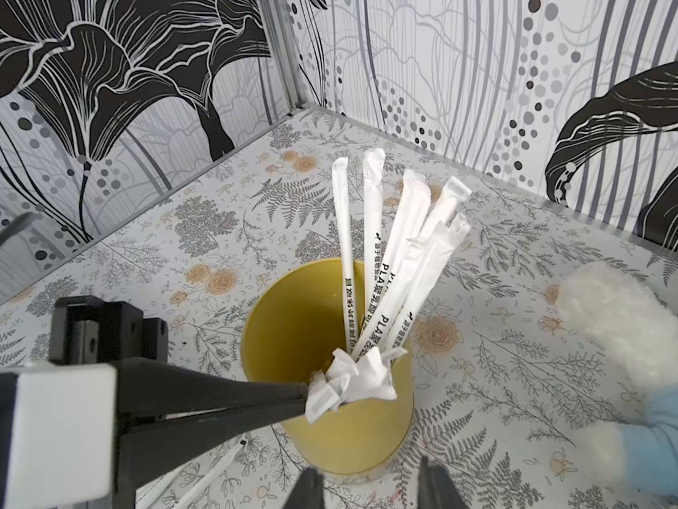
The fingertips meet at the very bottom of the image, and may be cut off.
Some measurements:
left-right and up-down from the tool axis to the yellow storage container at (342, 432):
Left 2.0cm, down 12.8cm
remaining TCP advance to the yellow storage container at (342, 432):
12.8cm
